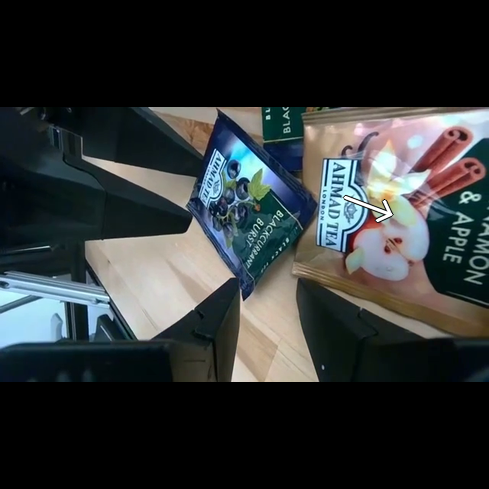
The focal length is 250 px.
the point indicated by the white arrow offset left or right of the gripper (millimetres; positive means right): +32
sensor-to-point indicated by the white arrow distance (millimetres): 74
